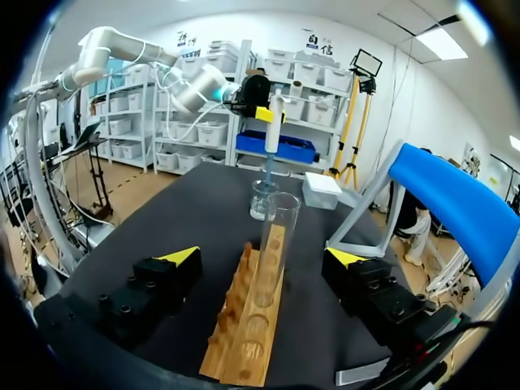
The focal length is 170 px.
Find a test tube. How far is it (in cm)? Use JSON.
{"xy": [264, 296], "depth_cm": 13.9}
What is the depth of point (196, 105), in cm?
43.4
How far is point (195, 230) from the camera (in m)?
0.348
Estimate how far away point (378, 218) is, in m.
1.999
